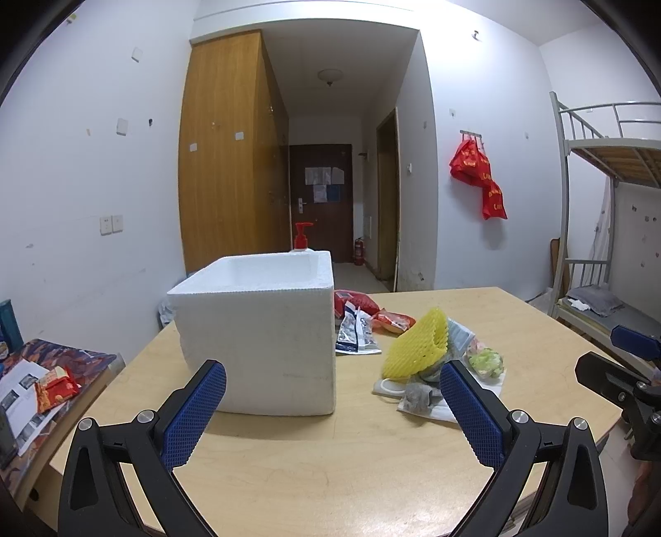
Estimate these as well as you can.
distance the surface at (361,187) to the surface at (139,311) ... 3.76 metres.
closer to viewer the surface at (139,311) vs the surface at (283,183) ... The surface at (139,311).
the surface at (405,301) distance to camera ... 0.62 metres.
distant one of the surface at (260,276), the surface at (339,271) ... The surface at (339,271).
